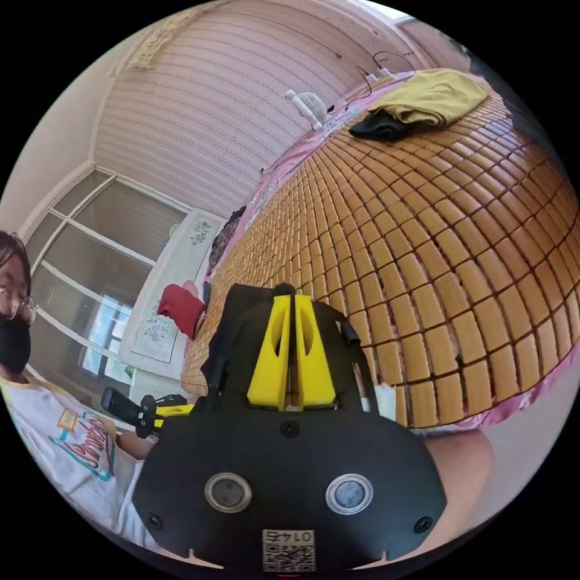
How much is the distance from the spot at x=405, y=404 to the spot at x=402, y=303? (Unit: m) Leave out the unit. 0.104
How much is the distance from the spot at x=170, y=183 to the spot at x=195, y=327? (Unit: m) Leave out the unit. 2.154
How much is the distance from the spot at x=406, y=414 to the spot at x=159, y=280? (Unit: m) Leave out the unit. 2.032
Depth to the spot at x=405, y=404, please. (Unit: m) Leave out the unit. 0.118
